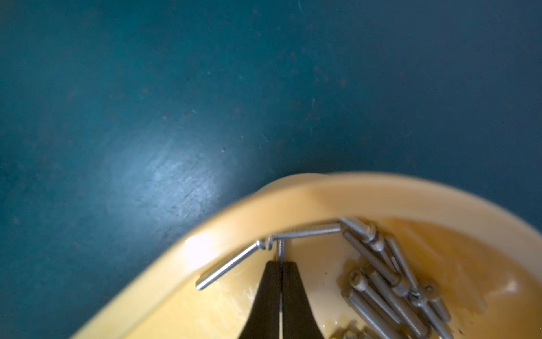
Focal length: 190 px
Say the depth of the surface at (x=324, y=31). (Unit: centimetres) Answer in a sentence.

The surface at (x=324, y=31) sits 9.0 centimetres from the camera.

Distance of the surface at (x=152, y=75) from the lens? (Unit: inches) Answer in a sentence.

The surface at (x=152, y=75) has a depth from the camera of 3.6 inches.

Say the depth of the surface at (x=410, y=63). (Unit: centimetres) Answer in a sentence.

From the lens, the surface at (x=410, y=63) is about 9.2 centimetres away.

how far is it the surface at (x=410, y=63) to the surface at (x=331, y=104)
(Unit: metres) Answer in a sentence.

The distance of the surface at (x=410, y=63) from the surface at (x=331, y=104) is about 0.042 metres.

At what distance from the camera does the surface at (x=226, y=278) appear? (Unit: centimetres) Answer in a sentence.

The estimated depth of the surface at (x=226, y=278) from the camera is 10.0 centimetres.

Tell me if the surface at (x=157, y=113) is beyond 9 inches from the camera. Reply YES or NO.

NO

